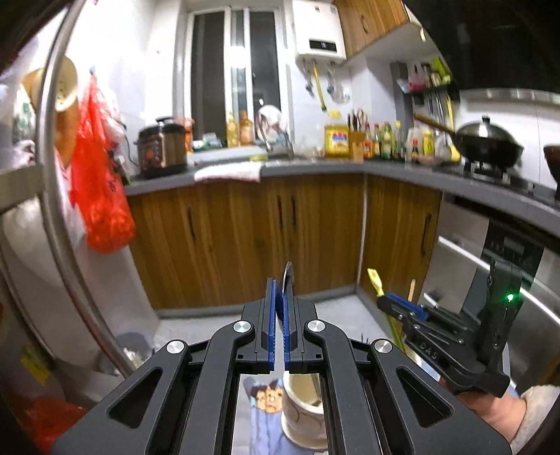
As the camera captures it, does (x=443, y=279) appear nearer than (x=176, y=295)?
Yes

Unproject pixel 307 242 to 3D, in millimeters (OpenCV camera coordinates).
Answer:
(132, 52, 1041)

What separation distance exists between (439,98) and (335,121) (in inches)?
28.71

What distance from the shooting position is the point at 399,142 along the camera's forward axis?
3.451ft

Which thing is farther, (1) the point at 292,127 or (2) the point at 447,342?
(1) the point at 292,127

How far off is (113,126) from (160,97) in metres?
0.682

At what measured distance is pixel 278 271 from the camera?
1.073 m

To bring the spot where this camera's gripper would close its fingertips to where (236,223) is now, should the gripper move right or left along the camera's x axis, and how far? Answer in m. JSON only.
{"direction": "left", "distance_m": 0.198}

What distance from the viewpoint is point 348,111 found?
1.324 metres

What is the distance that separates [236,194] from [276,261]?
0.375 meters

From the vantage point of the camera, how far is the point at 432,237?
1.928 feet

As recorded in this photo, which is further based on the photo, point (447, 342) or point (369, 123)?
point (369, 123)

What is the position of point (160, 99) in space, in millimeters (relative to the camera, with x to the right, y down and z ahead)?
(-755, -832, 1018)

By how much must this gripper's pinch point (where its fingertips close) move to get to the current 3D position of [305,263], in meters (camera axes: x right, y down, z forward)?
(0.128, 0.128, 0.953)

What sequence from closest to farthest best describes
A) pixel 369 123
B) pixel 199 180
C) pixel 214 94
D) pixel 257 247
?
pixel 199 180 < pixel 257 247 < pixel 369 123 < pixel 214 94

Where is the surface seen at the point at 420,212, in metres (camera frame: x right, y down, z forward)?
(0.488, -0.066, 0.635)

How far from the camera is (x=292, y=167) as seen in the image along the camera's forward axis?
0.881 metres

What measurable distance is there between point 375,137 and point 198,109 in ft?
4.058

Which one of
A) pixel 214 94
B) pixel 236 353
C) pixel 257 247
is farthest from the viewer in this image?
pixel 214 94

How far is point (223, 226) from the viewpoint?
0.942 metres

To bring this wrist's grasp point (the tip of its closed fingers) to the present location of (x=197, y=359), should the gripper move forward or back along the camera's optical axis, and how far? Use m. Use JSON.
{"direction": "back", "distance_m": 0.065}

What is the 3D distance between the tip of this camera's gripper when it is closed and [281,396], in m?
0.251

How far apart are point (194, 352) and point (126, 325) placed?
99.5 centimetres

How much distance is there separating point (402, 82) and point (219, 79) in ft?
4.227

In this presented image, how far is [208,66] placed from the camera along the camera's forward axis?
48.10 inches

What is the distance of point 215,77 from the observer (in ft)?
4.158

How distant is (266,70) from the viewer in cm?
134.0
